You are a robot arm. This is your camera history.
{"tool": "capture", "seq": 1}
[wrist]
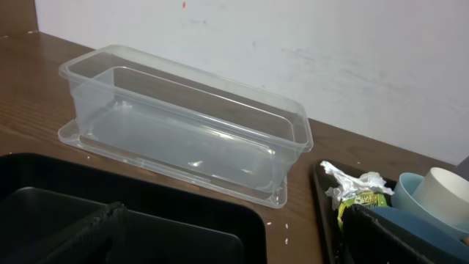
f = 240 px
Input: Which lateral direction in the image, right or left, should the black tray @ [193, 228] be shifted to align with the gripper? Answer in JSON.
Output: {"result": "right"}
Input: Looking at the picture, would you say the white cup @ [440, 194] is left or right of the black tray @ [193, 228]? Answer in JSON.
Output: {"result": "right"}
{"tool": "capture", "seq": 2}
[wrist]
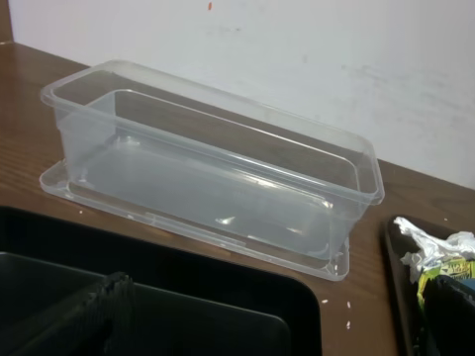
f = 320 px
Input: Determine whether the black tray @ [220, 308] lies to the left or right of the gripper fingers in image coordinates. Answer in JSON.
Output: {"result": "left"}
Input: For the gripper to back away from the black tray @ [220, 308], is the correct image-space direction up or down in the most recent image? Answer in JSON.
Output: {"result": "up"}
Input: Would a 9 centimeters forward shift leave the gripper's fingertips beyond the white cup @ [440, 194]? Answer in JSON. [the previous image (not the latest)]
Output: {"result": false}
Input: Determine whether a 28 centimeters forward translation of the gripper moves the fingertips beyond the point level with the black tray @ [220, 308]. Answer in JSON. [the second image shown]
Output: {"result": true}
